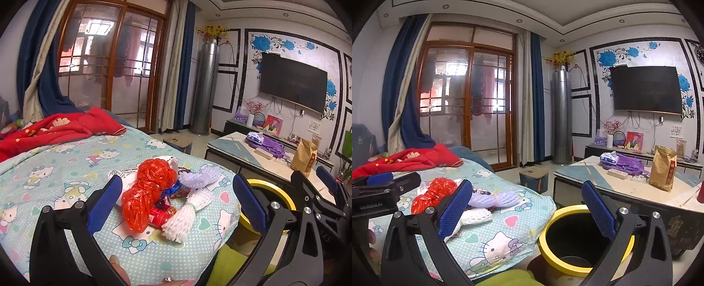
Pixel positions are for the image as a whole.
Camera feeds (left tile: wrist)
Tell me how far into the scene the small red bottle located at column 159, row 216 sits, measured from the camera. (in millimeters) 202 millimeters
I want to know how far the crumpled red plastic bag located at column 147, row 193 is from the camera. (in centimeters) 19.8 centimeters
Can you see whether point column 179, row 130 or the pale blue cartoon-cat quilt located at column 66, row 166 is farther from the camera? point column 179, row 130
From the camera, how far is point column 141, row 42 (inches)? 67.3 inches
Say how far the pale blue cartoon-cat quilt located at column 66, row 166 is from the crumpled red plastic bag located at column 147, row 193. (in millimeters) 297 millimeters
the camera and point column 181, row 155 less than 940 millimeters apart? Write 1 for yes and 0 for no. 1
